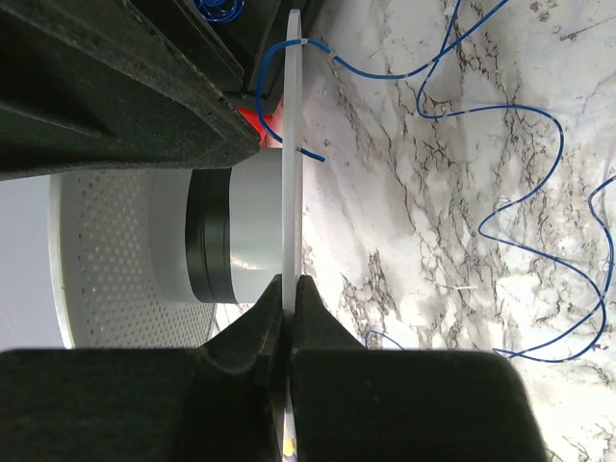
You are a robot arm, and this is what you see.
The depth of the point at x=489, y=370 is 3 cm.
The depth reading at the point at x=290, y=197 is 11 cm.
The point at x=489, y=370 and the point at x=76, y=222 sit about 11 cm from each other.
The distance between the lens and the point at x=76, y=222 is 11 cm.
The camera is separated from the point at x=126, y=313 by 13 cm.
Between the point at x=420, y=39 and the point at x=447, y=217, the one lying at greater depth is the point at x=447, y=217.
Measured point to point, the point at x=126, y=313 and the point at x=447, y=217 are 23 cm apart.
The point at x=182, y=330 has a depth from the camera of 18 cm.
